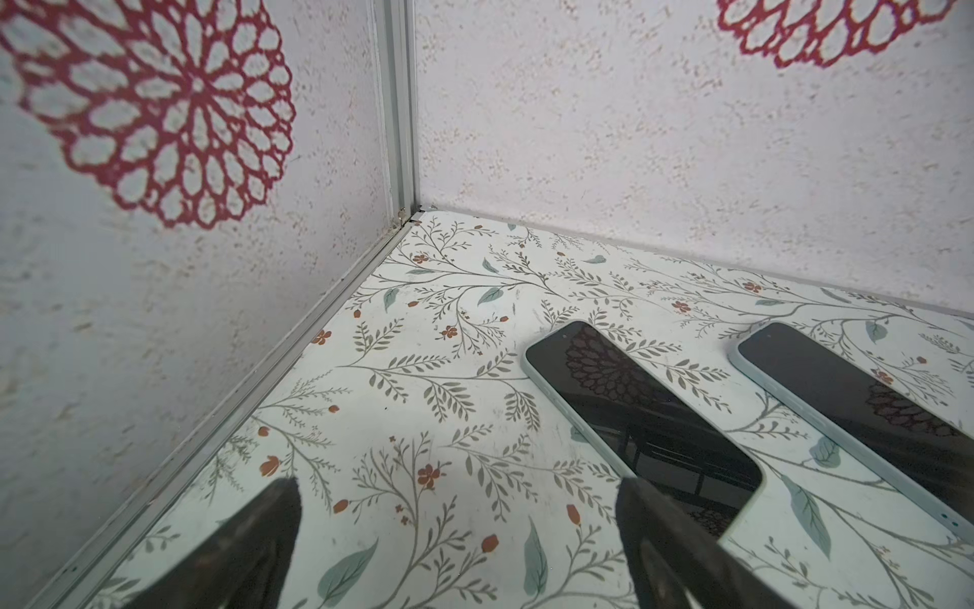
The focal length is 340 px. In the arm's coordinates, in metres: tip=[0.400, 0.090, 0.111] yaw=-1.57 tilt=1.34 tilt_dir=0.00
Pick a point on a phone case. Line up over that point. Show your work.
Phone case: at (854, 447)
Spot straight below the gripper: (453, 599)
Offset right in the image ≈ 0.257 m
Offset up in the image ≈ 0.068 m
Image right, in the arm's axes = (cos(yaw), sin(yaw)) = (cos(-1.57), sin(-1.57)) = (0.001, -1.000)
Image up, in the arm's axes = (-sin(yaw), cos(yaw)) = (1.000, 0.001)
Move = offset right × image right + offset up × image up = 0.257 × (0.001, -1.000) + 0.068 × (1.000, 0.001) = (0.068, -0.257) m
New position = tip + move = (0.400, 0.090) + (0.068, -0.257) = (0.468, -0.167) m
Length of the move = √(0.068² + (-0.257)²) = 0.266 m
Lined up before the move (within 0.02 m)? 0.266 ≥ 0.02, so no
